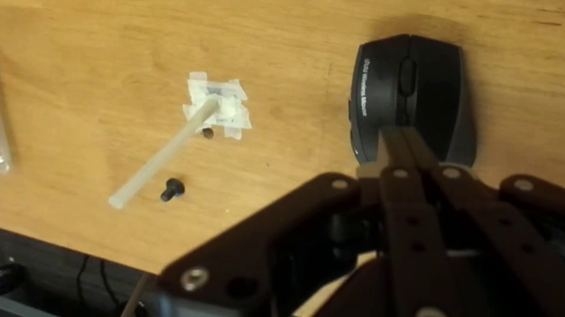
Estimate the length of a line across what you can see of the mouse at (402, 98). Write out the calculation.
Real span ≈ 6.5 cm
Endpoints: (350, 97), (470, 101)
Span in pixels = √((470 - 350)² + (101 - 97)²) = 120 px
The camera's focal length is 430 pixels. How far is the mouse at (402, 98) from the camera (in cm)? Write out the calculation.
Depth = focal length · real span / span in pixels = 430 · 6.5 / 120 = 23.3 cm
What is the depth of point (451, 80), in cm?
22.9
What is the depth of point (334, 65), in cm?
26.2
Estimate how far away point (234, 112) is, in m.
0.294
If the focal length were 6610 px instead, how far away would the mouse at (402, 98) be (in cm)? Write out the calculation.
Depth = focal length · real span / span in pixels = 6610 · 6.5 / 120 = 358.0 cm
